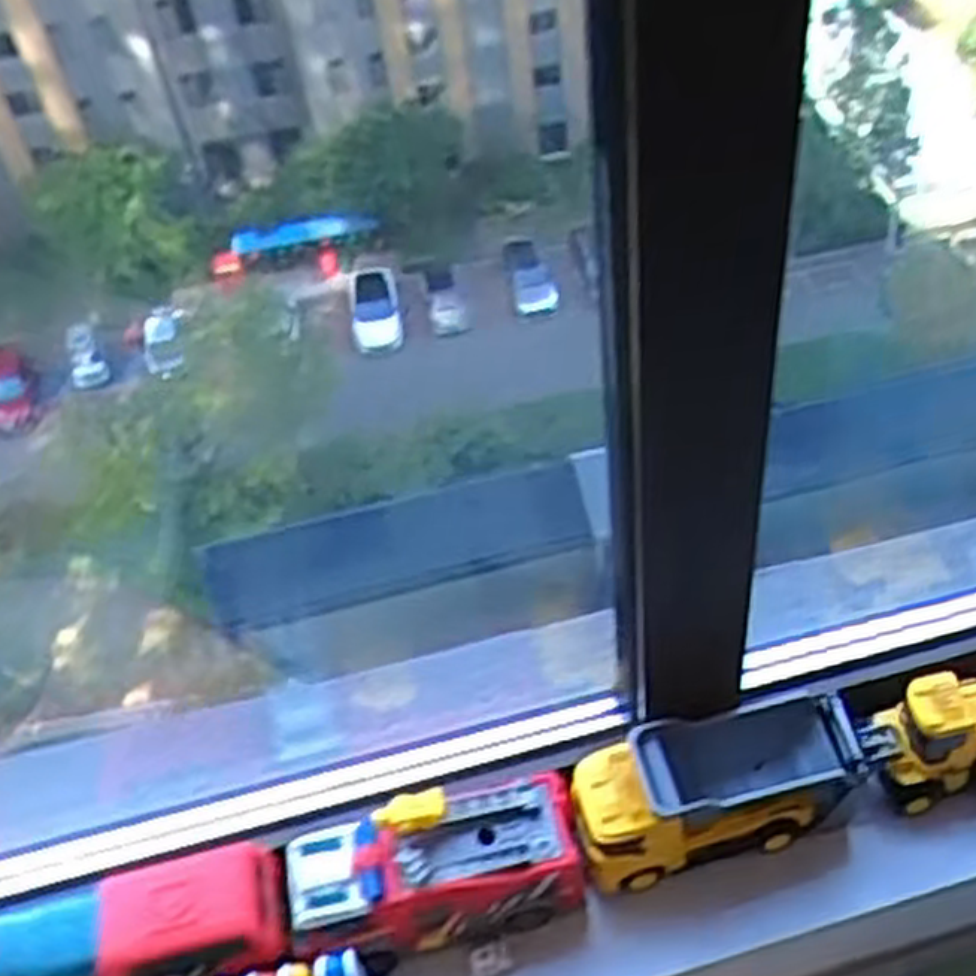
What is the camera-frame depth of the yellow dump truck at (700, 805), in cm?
83.0
